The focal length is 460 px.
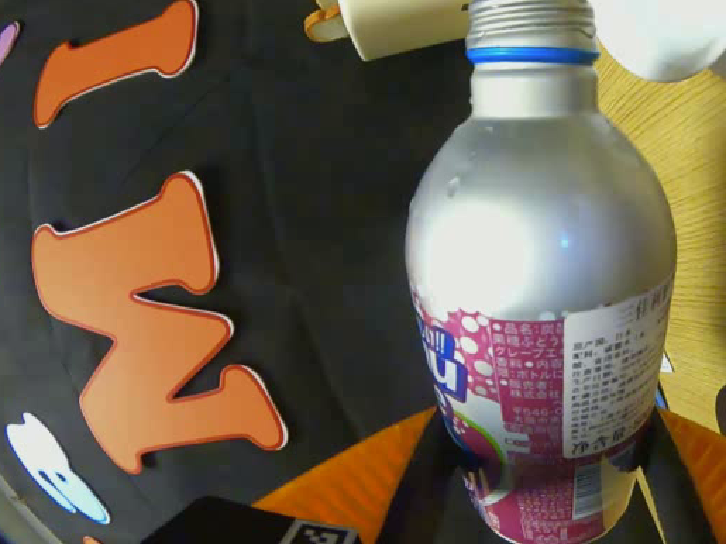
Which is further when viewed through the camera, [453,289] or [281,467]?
[281,467]

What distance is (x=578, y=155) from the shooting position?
2.83 inches

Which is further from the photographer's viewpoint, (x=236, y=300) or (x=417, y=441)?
(x=236, y=300)

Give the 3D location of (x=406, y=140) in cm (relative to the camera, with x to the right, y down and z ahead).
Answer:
(3.6, -13.9, 40.7)

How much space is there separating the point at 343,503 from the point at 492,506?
52mm

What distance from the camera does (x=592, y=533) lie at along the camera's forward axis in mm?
110

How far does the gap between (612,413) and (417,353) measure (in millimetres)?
303

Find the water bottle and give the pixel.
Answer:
(539,260)

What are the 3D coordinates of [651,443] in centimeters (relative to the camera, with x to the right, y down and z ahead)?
(7.6, 5.9, 10.1)

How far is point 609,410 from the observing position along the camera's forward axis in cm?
8.5

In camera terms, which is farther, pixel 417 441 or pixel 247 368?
pixel 247 368

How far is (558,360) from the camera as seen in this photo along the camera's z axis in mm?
79

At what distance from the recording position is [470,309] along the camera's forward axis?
8.2 centimetres

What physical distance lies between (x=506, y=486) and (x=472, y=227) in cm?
8.2

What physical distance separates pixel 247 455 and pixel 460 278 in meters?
0.377

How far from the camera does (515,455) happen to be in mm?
97

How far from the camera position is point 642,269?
71 mm

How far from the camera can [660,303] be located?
7.7 centimetres
